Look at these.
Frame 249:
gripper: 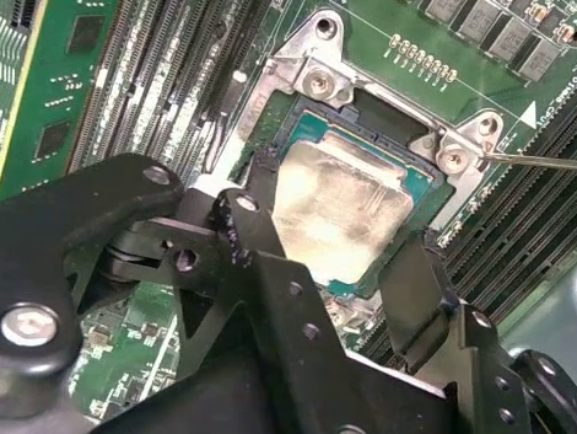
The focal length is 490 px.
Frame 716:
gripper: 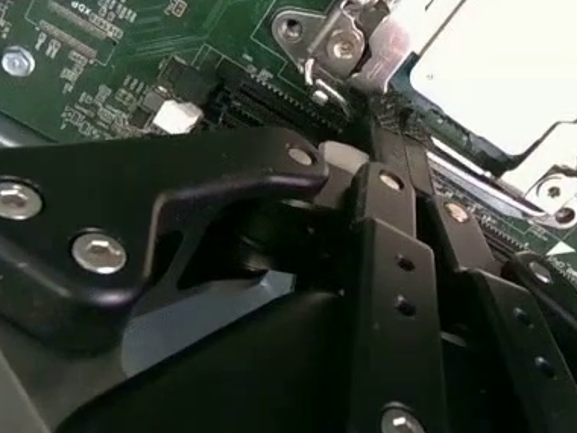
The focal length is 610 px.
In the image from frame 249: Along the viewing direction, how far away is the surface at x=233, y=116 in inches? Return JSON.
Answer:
{"answer_in": 5.7}
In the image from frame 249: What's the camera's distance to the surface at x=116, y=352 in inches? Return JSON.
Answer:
{"answer_in": 7.7}
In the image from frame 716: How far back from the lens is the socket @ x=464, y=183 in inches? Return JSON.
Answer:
{"answer_in": 6.4}
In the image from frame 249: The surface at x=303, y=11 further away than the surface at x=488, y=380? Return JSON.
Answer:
{"answer": true}
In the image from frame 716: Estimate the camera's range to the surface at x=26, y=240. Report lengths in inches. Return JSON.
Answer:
{"answer_in": 2.8}
